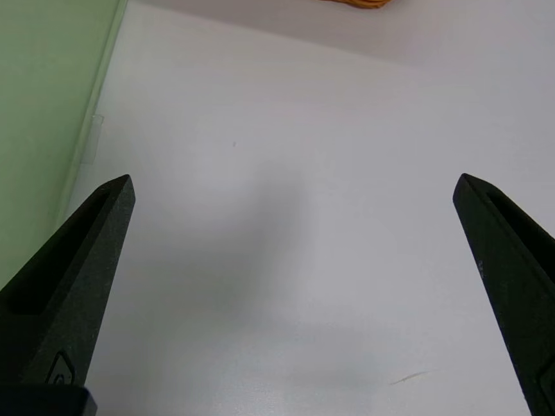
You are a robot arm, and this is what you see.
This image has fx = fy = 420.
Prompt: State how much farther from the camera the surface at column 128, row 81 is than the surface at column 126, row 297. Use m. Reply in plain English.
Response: The camera's distance to the surface at column 128, row 81 is greater than its distance to the surface at column 126, row 297 by 0.035 meters.

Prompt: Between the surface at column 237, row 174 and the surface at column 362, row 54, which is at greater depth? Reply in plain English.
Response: Of the two, the surface at column 237, row 174 and the surface at column 362, row 54, the farther is the surface at column 362, row 54.

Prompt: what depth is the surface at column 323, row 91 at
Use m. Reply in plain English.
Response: The estimated depth of the surface at column 323, row 91 from the camera is 0.277 meters.

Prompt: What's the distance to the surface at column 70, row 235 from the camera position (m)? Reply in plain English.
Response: The camera depth at the surface at column 70, row 235 is 0.089 meters.

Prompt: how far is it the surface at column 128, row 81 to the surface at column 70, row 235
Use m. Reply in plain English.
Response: The surface at column 128, row 81 and the surface at column 70, row 235 sit about 0.183 meters from each other.

